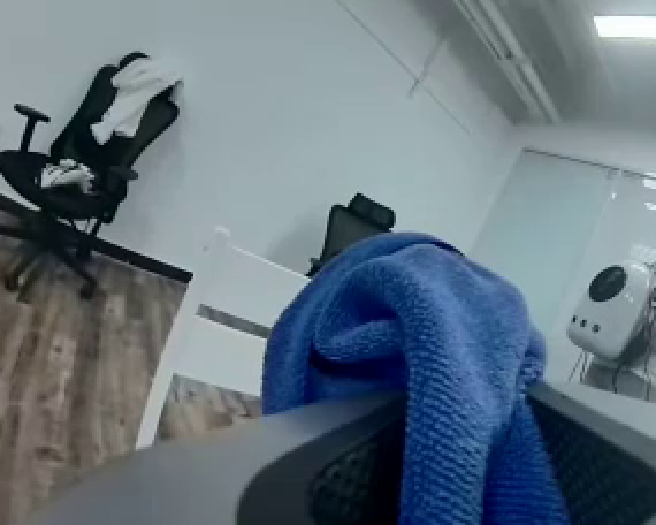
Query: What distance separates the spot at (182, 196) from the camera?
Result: Around 2.25 meters
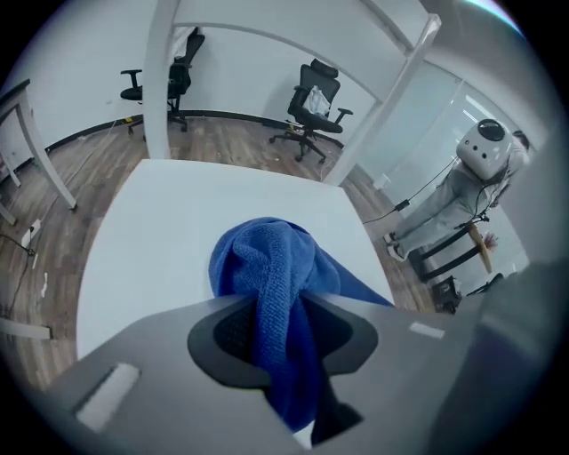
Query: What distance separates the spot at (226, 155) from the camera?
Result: Around 0.94 meters
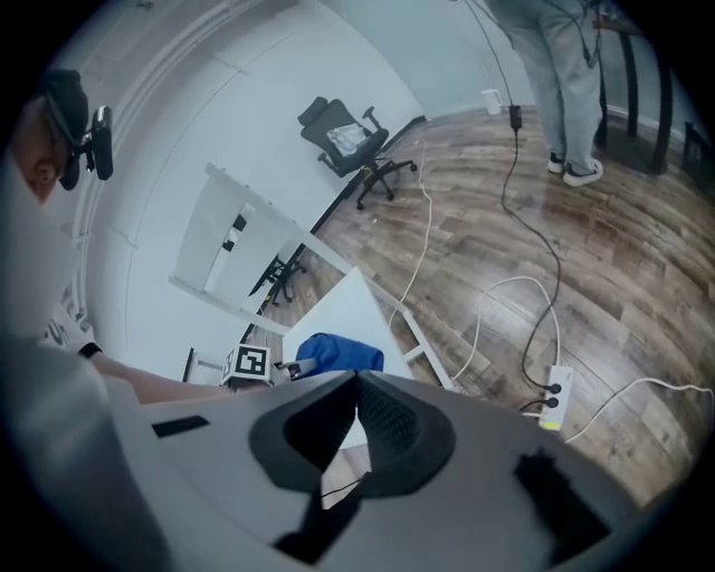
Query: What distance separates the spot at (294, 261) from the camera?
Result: Around 2.21 meters
